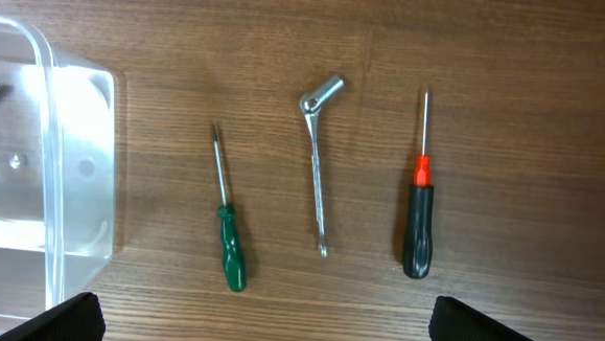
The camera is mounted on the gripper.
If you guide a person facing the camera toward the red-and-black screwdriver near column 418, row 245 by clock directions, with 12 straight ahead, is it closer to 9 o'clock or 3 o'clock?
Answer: 9 o'clock
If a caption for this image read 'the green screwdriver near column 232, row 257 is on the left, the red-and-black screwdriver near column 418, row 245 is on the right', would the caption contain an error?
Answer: no
